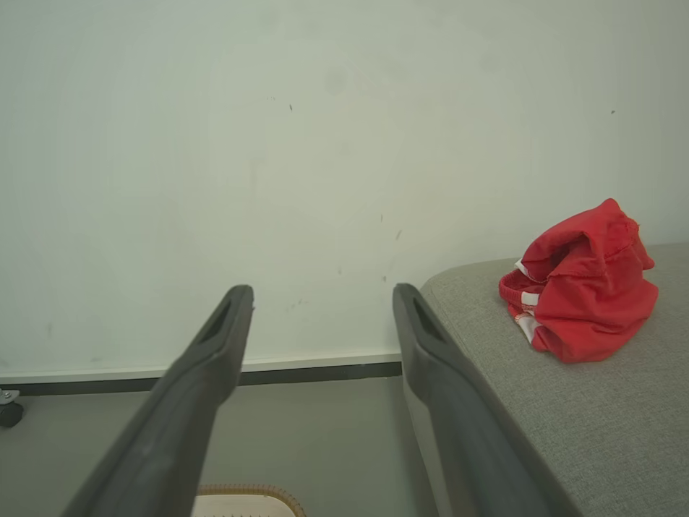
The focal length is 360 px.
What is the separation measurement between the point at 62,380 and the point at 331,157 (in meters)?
0.805

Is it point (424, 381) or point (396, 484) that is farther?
point (396, 484)

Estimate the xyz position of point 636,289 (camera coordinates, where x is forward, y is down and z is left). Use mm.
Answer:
(340, 30, -290)

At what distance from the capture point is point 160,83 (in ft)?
1.921

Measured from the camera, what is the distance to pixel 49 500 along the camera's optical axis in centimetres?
54.6

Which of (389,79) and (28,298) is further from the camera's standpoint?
(28,298)

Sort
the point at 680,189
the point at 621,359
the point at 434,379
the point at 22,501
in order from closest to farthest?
the point at 434,379, the point at 621,359, the point at 22,501, the point at 680,189

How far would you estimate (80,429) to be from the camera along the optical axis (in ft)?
2.268

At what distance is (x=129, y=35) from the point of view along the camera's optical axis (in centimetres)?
56.0

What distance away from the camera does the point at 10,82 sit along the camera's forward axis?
57.3 cm

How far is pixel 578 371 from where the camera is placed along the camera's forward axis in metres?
0.311

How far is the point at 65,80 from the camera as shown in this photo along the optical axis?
578 mm

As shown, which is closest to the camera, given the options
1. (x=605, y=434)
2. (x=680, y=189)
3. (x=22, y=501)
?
(x=605, y=434)

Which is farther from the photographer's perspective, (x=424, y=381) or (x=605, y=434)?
(x=605, y=434)

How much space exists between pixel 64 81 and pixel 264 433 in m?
0.727

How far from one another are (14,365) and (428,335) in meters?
1.080

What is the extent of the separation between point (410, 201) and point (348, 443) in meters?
0.472

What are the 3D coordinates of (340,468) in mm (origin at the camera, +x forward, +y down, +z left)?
(589, 375, 7)

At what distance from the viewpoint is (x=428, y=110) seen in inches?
23.93

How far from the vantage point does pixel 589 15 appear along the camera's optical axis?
1.842 ft

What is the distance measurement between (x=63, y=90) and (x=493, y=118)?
735mm

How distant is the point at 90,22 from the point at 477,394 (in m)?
0.765

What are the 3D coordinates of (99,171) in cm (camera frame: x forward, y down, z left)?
(62.8, -16.1, 44.7)
